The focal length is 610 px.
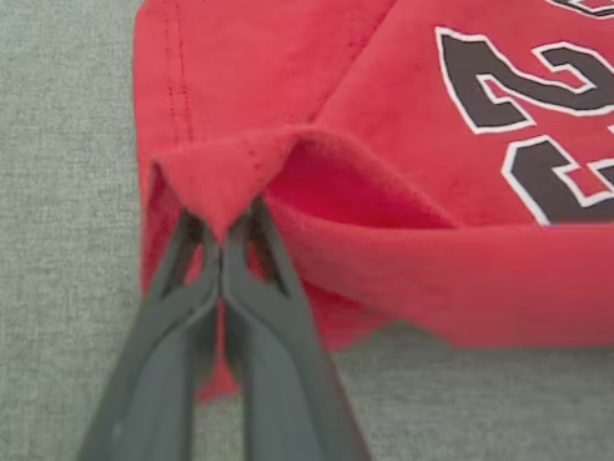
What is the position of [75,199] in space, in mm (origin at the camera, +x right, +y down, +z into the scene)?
(-63, -8, 160)

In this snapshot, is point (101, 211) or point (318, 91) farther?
point (318, 91)

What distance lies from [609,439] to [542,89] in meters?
0.129

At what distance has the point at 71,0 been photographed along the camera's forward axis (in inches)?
8.70

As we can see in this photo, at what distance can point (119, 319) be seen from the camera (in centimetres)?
14.3

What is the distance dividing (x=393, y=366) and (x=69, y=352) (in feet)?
0.252

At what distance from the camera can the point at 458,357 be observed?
159 mm

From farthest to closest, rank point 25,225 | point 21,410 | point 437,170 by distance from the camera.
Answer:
point 437,170 > point 25,225 > point 21,410

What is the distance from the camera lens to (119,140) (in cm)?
17.7

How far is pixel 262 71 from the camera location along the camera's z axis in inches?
8.25

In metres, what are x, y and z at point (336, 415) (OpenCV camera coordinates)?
(0.003, 0.020, 0.067)

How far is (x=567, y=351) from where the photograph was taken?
168mm

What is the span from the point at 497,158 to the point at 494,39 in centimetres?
6.8

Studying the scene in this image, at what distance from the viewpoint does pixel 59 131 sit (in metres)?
0.174

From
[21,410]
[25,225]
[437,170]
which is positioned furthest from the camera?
[437,170]

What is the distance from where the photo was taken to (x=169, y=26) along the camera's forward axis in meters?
0.221

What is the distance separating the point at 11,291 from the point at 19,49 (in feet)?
0.325

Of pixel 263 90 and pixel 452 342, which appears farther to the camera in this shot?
pixel 263 90

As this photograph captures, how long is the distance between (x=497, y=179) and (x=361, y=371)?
0.084 m

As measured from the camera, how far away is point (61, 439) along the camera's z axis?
0.125 metres

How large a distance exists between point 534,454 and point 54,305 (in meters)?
0.117

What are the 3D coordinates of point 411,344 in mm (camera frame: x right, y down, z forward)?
(25, 28, 158)

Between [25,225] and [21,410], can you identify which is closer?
[21,410]
